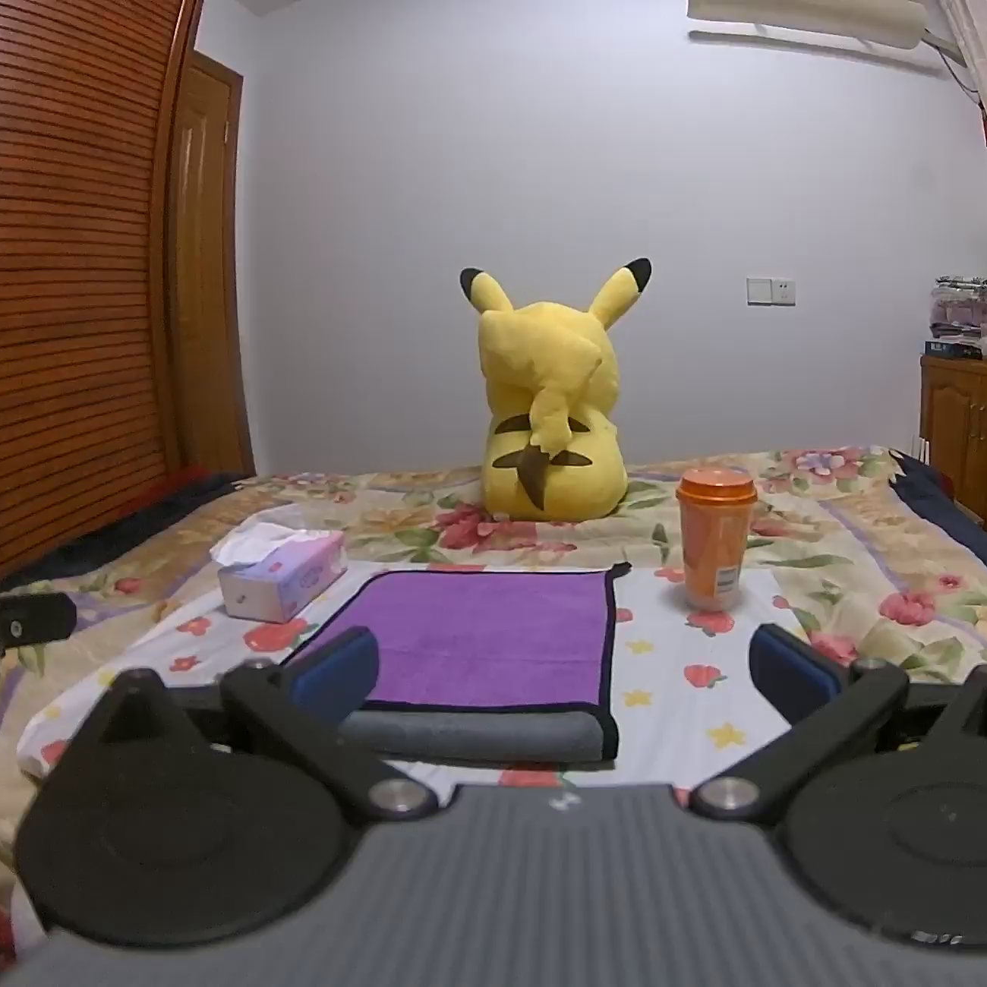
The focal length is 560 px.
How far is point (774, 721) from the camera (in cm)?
37.8
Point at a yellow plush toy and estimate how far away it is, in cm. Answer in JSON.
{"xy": [553, 464], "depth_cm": 86.8}
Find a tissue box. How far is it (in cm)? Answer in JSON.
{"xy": [275, 588], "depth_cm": 53.4}
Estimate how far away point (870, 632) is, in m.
0.505
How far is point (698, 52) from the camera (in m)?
1.498
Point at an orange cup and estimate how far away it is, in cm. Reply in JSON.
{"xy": [717, 502], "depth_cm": 52.4}
